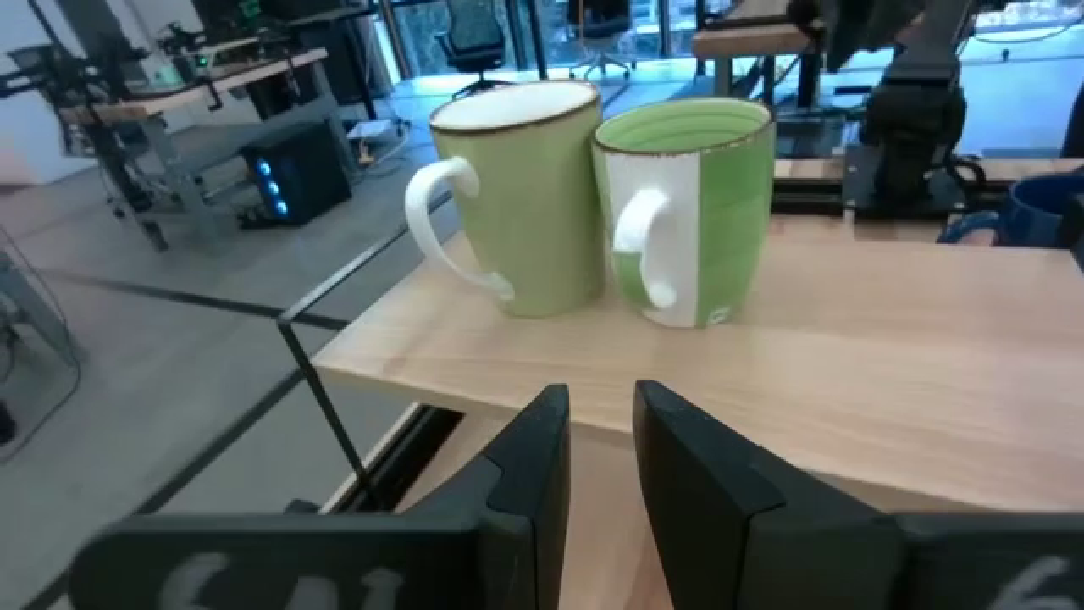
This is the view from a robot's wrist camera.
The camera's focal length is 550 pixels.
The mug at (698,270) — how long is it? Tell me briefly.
Measured along its longest side, the mug at (698,270) is about 122 mm.
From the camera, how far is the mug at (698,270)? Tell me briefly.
The estimated depth of the mug at (698,270) from the camera is 267 mm.
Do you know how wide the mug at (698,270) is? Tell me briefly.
Width-wise, the mug at (698,270) comes in at 80 mm.
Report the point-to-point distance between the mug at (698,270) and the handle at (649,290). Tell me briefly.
The 3D distance between the mug at (698,270) and the handle at (649,290) comes to 33 mm.
